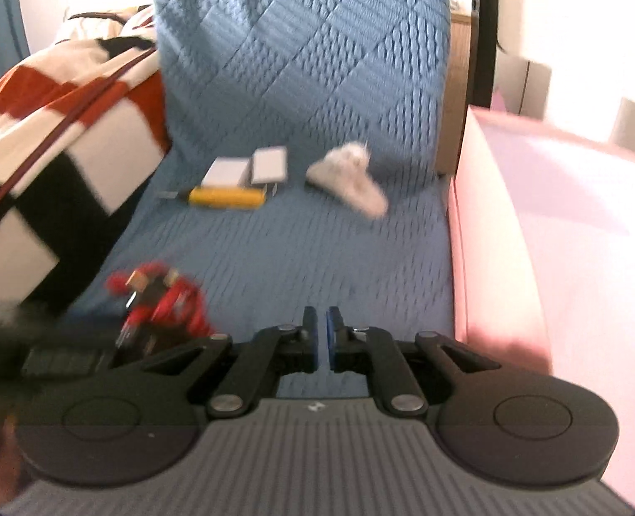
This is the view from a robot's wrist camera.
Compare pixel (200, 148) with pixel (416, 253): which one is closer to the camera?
pixel (416, 253)
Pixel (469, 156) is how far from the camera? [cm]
~24.7 cm
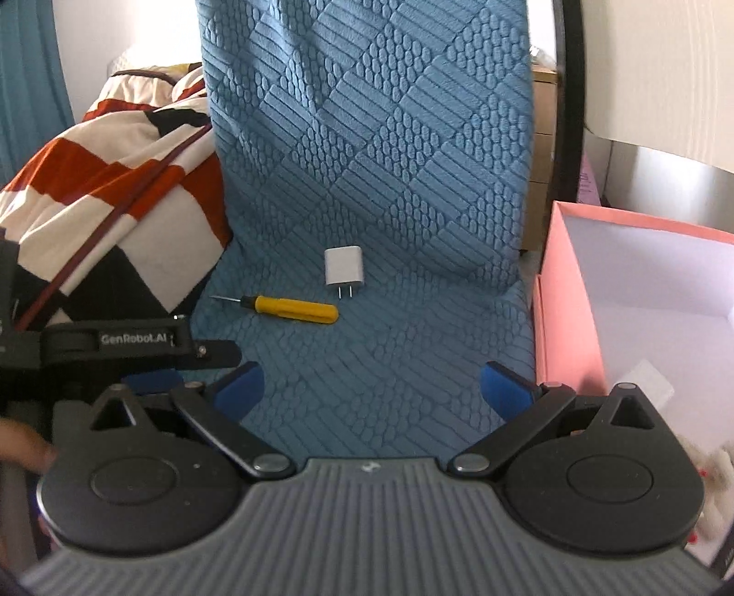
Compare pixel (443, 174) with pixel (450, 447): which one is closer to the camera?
pixel (450, 447)
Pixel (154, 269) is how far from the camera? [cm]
~32.1 cm
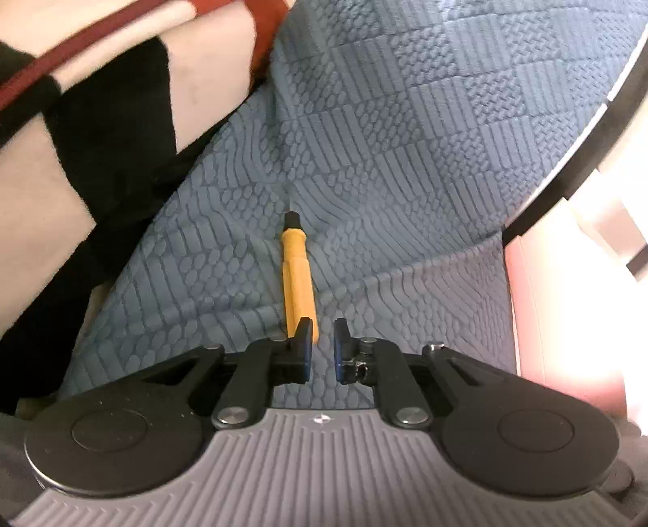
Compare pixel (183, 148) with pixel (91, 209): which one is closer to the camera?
pixel (91, 209)
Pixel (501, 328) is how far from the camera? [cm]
~27.9 cm
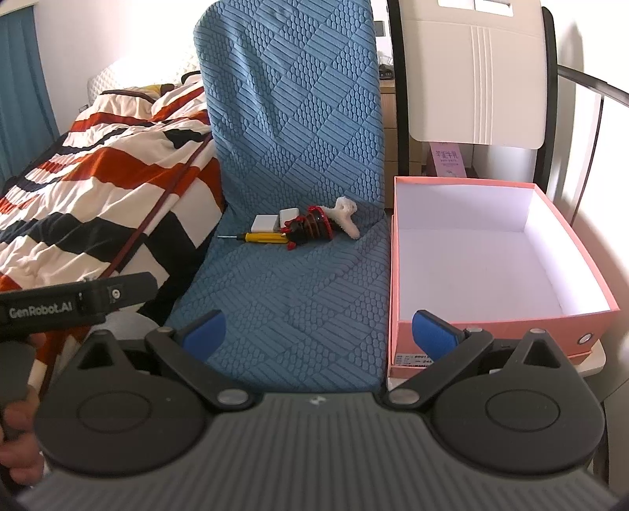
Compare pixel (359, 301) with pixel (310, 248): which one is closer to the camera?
pixel (359, 301)
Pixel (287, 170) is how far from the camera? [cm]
~58.5 cm
